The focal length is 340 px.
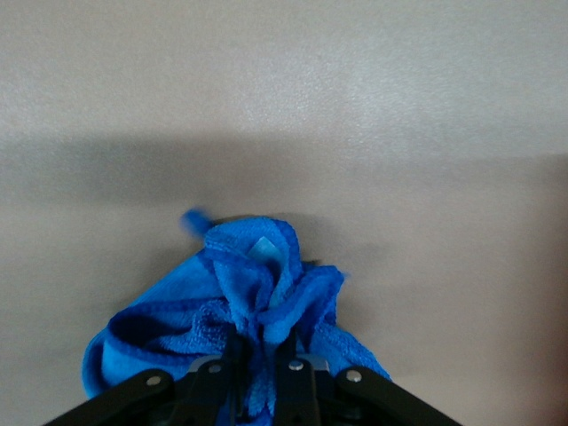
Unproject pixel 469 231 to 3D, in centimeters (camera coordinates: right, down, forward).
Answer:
(8.7, 0.8, 16.3)

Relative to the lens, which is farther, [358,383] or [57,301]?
[57,301]

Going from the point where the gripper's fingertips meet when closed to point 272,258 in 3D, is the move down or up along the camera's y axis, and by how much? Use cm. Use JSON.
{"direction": "up", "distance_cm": 4.1}

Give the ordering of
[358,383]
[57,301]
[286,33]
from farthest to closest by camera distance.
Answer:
[57,301] > [286,33] > [358,383]

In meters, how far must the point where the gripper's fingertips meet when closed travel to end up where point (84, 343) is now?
0.088

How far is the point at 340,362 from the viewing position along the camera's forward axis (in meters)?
0.140

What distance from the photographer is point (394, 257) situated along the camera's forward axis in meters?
0.164

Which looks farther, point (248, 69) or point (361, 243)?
point (361, 243)

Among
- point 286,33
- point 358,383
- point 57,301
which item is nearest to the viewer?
point 358,383

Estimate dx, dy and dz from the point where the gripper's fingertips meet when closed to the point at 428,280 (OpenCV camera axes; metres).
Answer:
(0.080, -0.028, 0.004)

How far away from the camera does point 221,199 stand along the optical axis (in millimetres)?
152

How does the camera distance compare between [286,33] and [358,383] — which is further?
[286,33]

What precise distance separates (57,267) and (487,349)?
0.218m

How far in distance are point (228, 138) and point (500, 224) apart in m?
0.133

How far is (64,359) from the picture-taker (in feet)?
0.550

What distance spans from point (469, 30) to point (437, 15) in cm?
1.5

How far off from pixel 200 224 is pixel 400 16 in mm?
121

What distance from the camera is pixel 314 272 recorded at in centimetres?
14.4

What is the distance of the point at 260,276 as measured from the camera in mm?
138

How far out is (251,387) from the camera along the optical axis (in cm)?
12.9

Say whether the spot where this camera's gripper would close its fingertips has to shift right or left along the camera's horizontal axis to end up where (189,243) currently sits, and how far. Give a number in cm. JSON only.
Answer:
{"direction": "left", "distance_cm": 3.3}

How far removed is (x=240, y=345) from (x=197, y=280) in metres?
0.034

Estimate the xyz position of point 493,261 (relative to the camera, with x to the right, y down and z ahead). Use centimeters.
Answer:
(10.2, 2.3, 16.7)

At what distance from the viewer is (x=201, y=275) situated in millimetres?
147

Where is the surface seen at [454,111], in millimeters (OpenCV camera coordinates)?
(73, -45, 149)

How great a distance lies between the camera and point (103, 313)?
0.534ft
